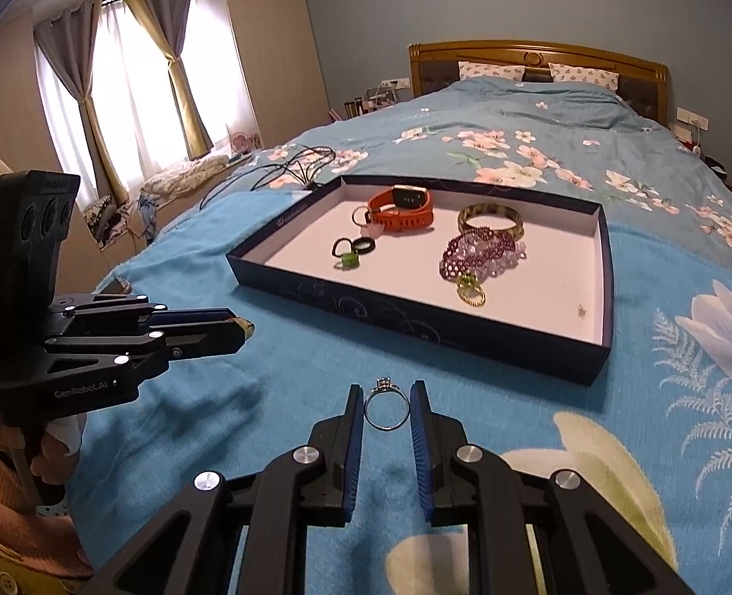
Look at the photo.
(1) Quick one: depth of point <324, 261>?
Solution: About 28.8 centimeters
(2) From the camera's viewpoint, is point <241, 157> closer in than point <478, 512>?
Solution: Nope
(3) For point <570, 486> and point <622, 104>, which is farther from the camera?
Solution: Point <622, 104>
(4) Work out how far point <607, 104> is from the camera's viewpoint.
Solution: About 109.6 centimeters
